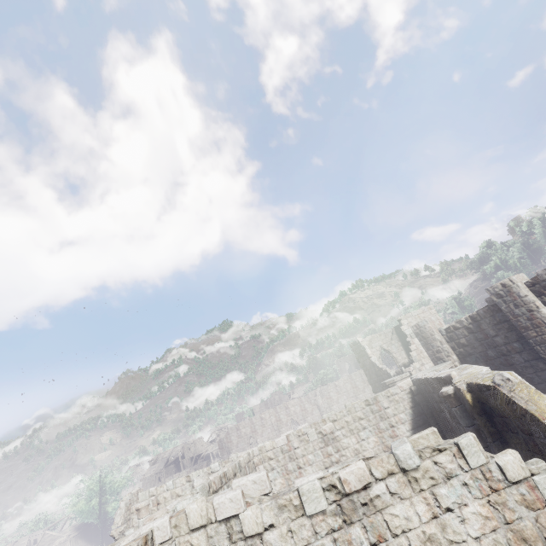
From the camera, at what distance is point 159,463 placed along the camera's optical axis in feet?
192

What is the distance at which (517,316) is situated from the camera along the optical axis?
40.8ft

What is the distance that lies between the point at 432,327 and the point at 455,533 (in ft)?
42.4

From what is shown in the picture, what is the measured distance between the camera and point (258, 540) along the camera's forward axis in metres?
5.14

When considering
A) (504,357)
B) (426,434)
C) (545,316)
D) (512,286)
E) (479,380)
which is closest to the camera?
(426,434)

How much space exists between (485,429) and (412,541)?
5857 millimetres

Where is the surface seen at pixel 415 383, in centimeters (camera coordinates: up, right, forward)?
(-555, 713, 1370)

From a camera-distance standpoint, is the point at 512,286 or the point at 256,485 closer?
the point at 256,485

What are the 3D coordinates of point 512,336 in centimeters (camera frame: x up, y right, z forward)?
(-303, 1141, 1302)

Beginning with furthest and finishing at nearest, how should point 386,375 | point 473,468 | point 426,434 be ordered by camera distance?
1. point 386,375
2. point 426,434
3. point 473,468

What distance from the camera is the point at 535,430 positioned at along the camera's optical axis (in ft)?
23.7

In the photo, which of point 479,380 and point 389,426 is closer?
point 479,380

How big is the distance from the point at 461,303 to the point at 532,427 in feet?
225

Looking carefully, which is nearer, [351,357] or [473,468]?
[473,468]

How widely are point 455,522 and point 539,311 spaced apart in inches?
436

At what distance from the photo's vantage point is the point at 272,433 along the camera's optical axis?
48.8 meters

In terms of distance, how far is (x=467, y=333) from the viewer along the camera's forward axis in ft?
48.4

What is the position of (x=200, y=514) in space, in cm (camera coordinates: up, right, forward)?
(-478, -142, 539)

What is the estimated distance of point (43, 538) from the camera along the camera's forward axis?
5309 centimetres

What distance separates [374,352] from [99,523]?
60801mm

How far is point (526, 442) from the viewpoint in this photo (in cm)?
768

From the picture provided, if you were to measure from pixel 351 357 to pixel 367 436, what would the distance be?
69.3 meters

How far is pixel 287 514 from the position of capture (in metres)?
5.24
